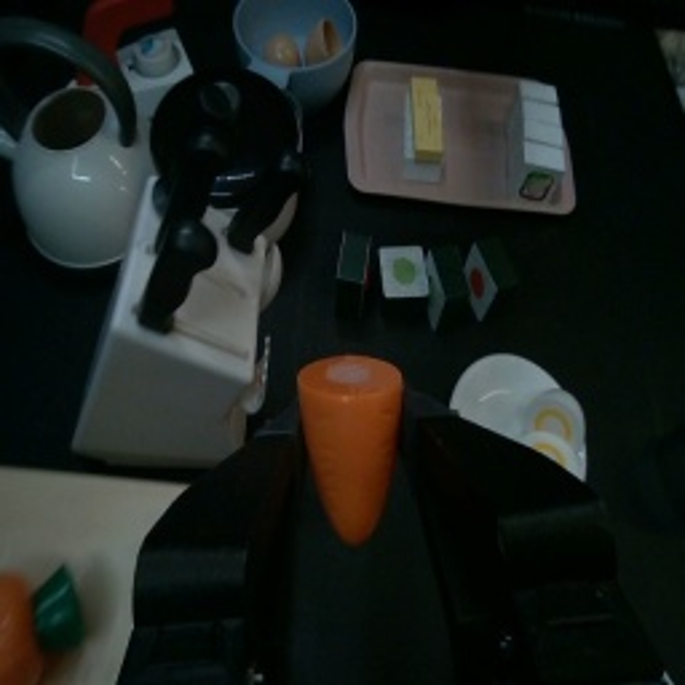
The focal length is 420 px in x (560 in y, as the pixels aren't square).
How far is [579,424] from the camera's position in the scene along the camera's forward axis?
299 mm

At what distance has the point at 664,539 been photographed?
12.05 inches
